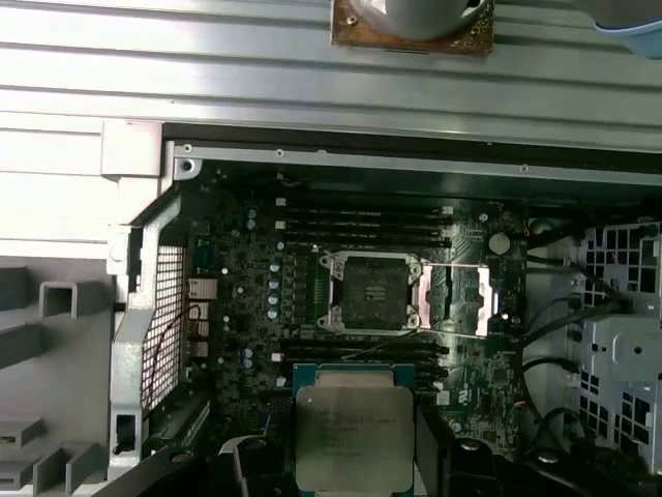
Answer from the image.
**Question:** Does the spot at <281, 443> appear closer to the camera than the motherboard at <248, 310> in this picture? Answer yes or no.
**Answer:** Yes.

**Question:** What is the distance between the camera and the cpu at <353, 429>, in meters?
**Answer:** 0.147 m.

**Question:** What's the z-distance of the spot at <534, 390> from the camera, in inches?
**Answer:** 15.6 in.

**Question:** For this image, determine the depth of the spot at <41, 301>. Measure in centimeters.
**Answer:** 33.5 cm.

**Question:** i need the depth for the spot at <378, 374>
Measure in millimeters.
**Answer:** 157 mm.

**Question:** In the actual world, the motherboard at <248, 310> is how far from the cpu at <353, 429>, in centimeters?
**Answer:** 23.7 cm.

